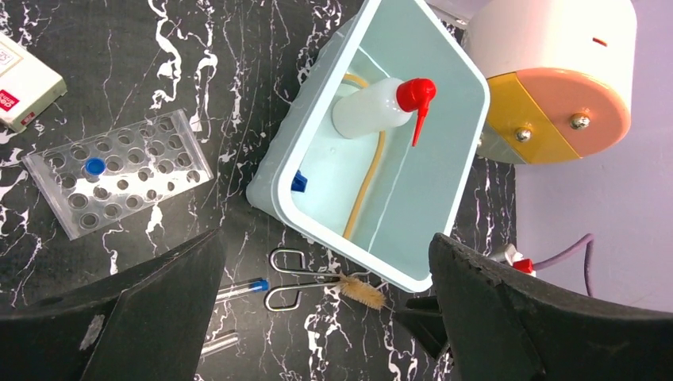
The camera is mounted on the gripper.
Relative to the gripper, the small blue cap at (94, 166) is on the left.
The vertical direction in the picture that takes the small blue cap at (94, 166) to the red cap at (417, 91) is up.
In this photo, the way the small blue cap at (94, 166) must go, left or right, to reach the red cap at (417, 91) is right.
